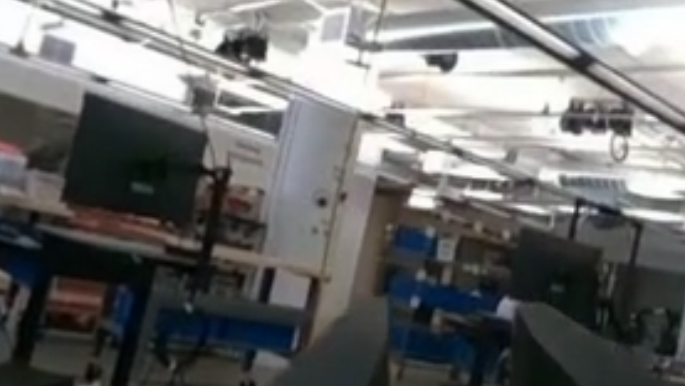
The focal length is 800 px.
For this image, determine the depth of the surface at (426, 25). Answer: 531.1 cm
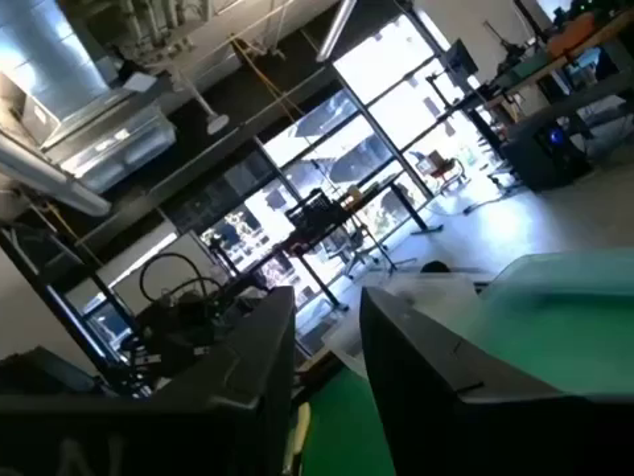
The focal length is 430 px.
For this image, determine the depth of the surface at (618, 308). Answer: 41.6 cm
